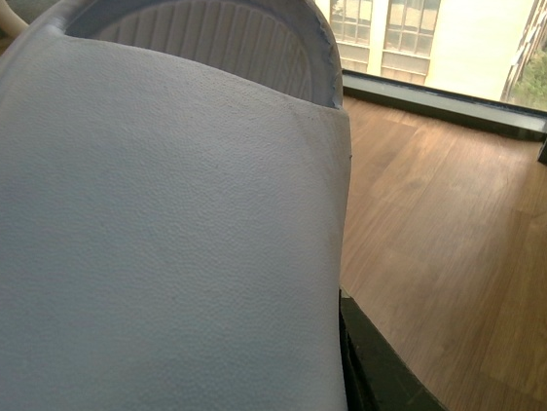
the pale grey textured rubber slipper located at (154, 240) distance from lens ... 6 centimetres
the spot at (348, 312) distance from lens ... 8 centimetres
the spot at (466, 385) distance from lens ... 53 centimetres
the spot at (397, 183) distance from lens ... 89 centimetres
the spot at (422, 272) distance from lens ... 69 centimetres
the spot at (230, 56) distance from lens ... 9 centimetres
